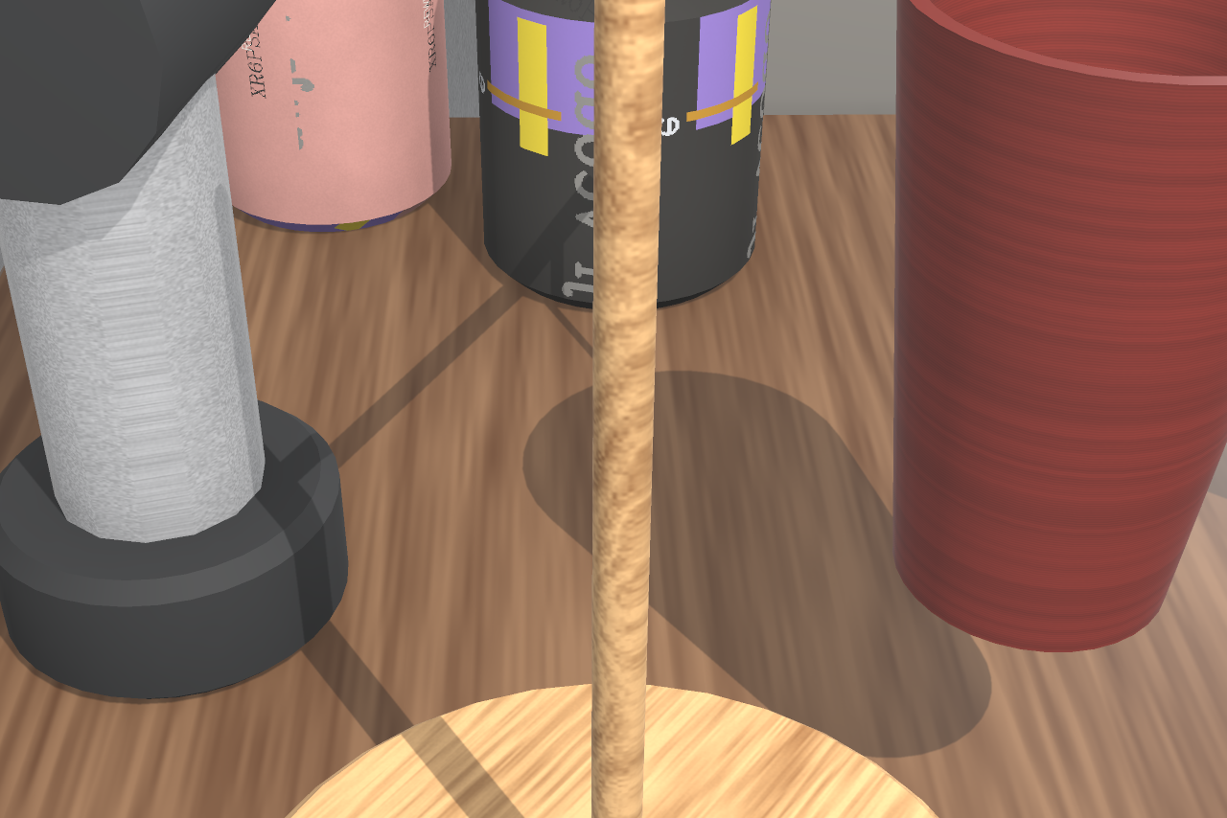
Pixel <613, 180> and pixel <577, 664> differ in depth, and the closer of them is pixel <613, 180>.
Pixel <1216, 346> has a depth from the camera of 27 centimeters.
Going straight from pixel <577, 664> to pixel <38, 612> covers 12 centimeters.
